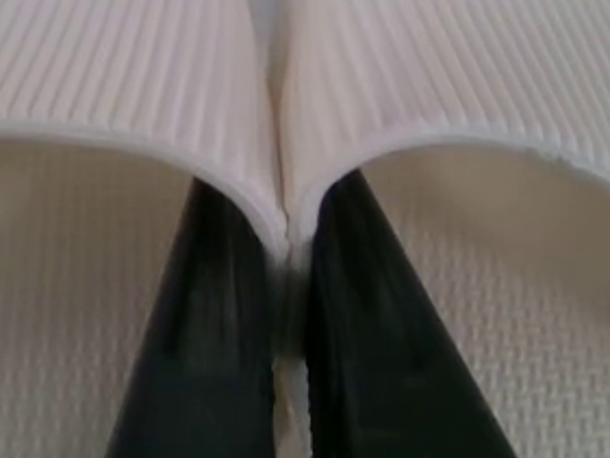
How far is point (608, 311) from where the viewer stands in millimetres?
140

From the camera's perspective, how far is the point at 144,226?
0.464 feet

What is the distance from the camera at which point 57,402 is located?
0.412 ft

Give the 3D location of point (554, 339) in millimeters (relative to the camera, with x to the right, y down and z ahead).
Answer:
(46, 20, 140)

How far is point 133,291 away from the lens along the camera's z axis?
13.6 cm

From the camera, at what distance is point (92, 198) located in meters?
0.143

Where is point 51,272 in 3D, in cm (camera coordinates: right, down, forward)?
(-5.0, 0.9, 13.6)

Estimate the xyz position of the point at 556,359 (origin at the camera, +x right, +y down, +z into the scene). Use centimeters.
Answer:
(4.5, 2.3, 13.8)

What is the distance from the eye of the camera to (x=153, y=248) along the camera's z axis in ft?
0.458

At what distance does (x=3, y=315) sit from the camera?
132 millimetres

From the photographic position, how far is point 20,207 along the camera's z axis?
0.463 feet

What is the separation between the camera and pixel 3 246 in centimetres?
13.8
